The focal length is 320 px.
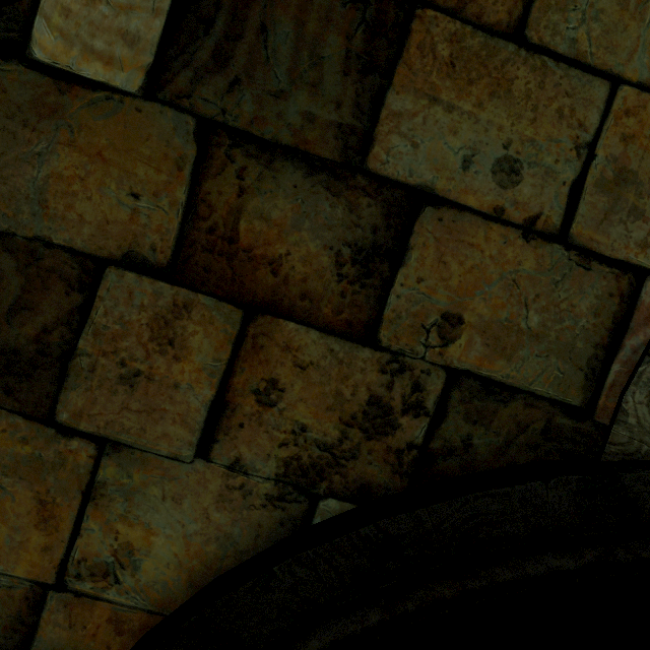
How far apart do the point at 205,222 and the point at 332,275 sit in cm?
55

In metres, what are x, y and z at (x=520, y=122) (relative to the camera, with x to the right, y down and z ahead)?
(0.80, -0.83, 1.34)

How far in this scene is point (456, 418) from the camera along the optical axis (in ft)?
4.57

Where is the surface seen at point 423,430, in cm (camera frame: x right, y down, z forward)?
(42, 45, 139)

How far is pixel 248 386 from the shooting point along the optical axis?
1.34m

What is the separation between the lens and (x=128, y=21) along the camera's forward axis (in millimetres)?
1238

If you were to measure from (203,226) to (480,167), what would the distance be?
1.16 m

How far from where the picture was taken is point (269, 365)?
1339 mm

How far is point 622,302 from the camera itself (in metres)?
1.40

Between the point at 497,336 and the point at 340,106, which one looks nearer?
the point at 340,106

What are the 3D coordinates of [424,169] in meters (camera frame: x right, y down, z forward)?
(0.40, -0.64, 1.33)

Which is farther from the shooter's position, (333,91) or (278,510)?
(278,510)

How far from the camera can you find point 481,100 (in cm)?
133

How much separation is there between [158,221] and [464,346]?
1.35m

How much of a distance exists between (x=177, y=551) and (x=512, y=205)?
2016 mm

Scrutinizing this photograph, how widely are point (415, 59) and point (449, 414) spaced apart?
1.46 meters

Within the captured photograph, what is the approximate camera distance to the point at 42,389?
1297 mm

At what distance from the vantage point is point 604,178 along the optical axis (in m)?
1.37

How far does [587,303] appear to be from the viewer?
1396 mm

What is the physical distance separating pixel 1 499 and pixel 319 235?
5.48 ft
